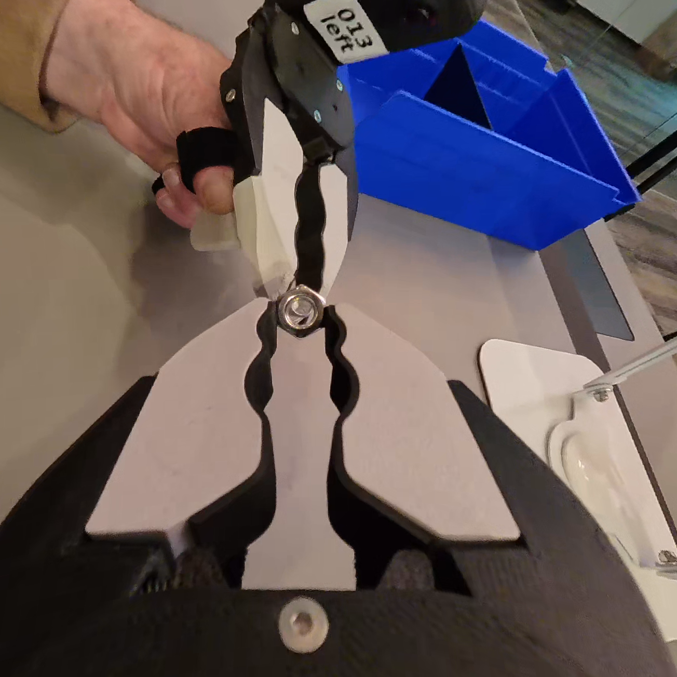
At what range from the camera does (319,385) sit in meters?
0.278

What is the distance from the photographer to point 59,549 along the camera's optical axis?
5.8cm

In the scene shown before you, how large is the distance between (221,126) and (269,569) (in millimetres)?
220

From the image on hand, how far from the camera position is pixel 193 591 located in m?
0.052

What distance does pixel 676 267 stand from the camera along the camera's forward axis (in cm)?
285.5

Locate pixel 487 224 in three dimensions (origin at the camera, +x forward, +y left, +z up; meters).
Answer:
(0.444, -0.150, 0.118)

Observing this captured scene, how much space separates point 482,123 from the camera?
1.355 ft

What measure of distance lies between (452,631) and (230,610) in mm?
27

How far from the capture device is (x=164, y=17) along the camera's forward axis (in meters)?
0.367

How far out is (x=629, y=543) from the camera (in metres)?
0.343

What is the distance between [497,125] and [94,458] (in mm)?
616

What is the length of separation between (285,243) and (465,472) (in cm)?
12.4

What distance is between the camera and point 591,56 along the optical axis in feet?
14.263

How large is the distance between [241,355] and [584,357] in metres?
0.428

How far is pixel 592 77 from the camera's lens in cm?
400.3

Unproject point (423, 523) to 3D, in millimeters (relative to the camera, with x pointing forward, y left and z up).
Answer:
(68, -13, -29)

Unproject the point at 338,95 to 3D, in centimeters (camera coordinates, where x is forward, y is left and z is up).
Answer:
(23.1, 0.1, 13.5)
